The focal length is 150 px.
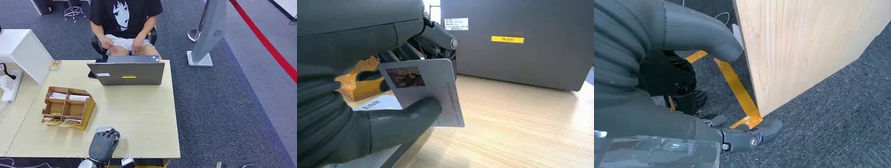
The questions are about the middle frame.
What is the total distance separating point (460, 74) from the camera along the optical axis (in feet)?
1.526
